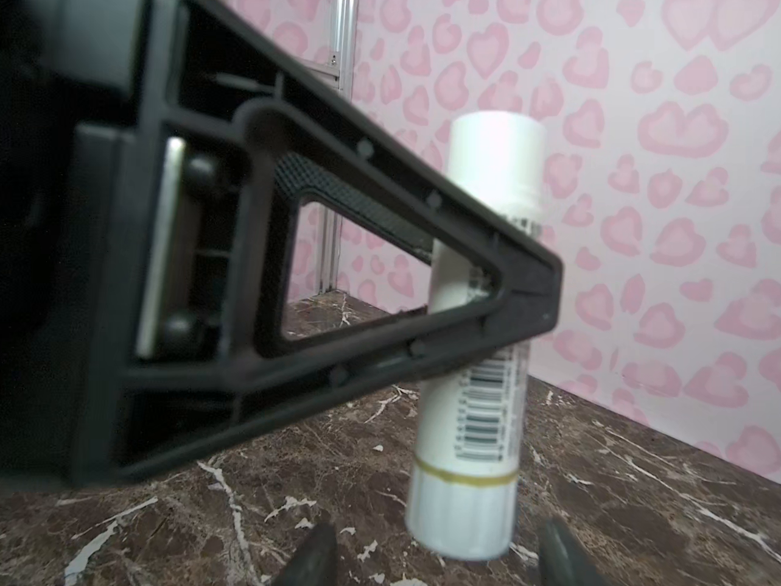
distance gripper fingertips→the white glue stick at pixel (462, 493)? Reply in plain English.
Distance from the claw tips to the white glue stick at pixel (462, 493) is estimated at 1.5 cm.
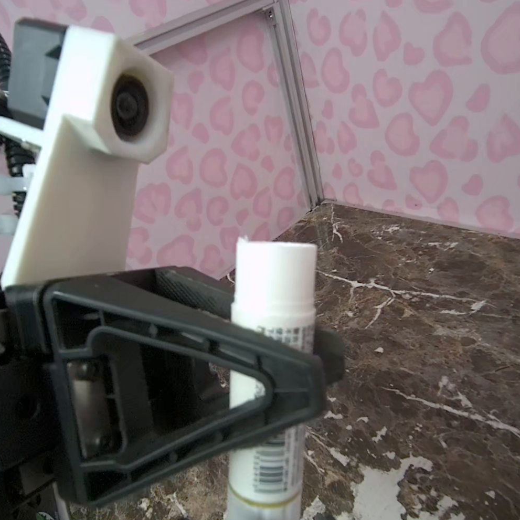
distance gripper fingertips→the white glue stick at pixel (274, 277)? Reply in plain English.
Distance from the claw tips to the white glue stick at pixel (274, 277) is estimated at 5.8 cm.
